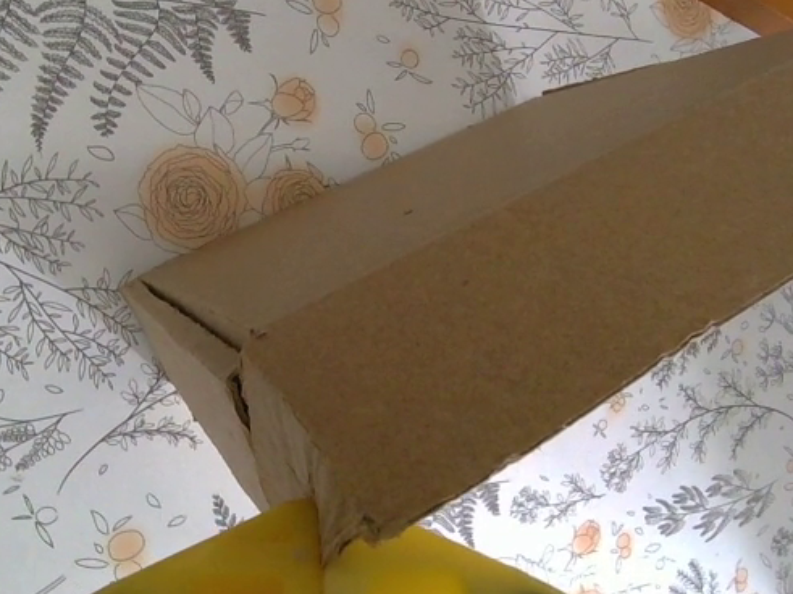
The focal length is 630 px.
Q: how far sideways is the box at (519, 284) from the tool tip
(in cm)
A: 2.7 cm to the right
Q: Along the tool's pointing axis, how far past the tip is the box at (519, 284), in cm?
A: approximately 1.1 cm
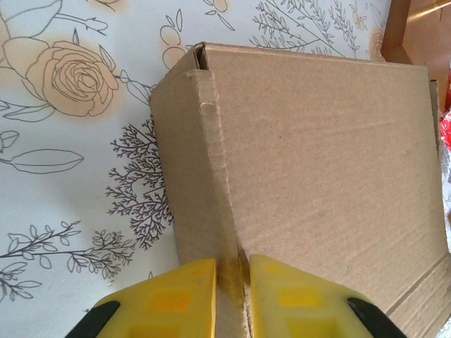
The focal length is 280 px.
Q: how far sideways is the paper box at (316, 162) from the tool tip
(in cm)
A: 3.6 cm to the right
Q: Along the tool's pointing axis, how far past the tip is the paper box at (316, 162), in cm?
A: approximately 3.6 cm
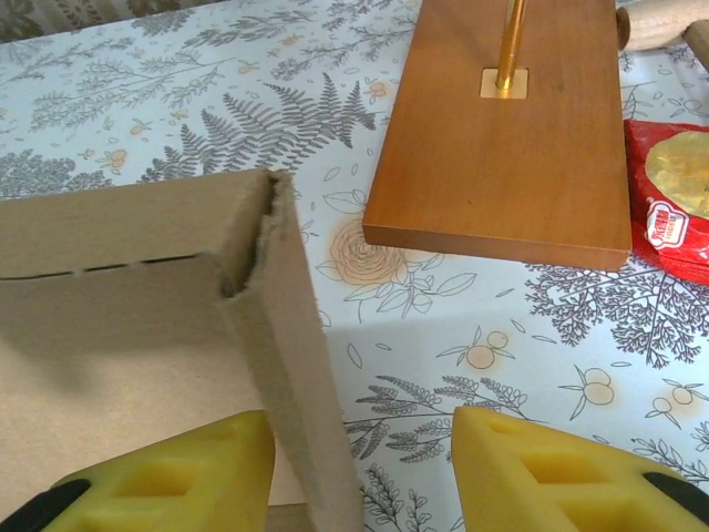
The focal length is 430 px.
Q: how far sideways is the red snack packet at (670, 200) from the tool tip
(in cm)
A: 13.5 cm to the right
Q: Along the tool's pointing axis, how far past the tip is the red snack packet at (670, 200), in cm?
A: approximately 10.8 cm
